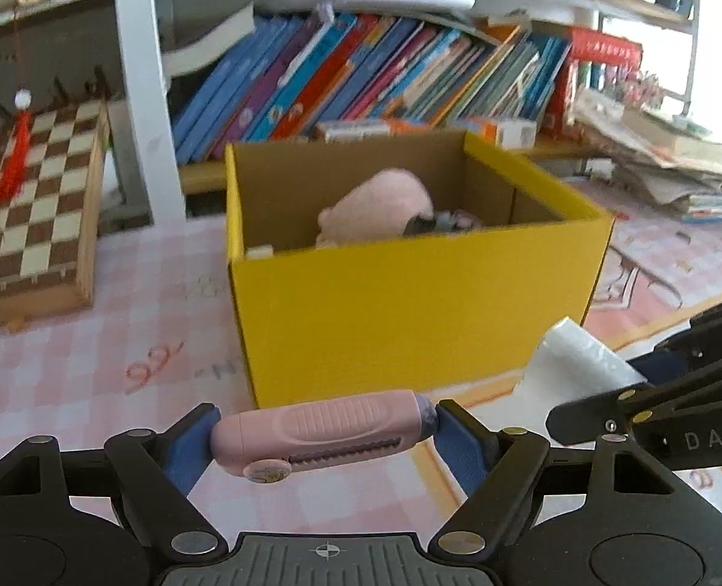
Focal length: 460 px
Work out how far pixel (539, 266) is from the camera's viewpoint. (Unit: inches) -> 10.4
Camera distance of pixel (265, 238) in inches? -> 17.2
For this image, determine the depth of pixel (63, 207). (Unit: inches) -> 14.6
